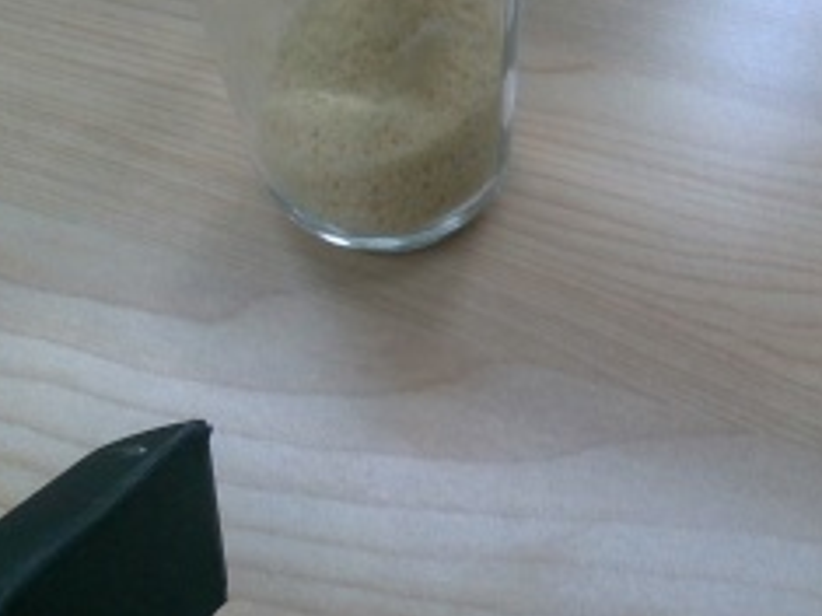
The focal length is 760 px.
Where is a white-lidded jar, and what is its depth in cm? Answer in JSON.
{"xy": [369, 57], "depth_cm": 12.4}
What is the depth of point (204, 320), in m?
0.17
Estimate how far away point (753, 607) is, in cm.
15.0
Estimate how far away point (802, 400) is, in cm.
17.0
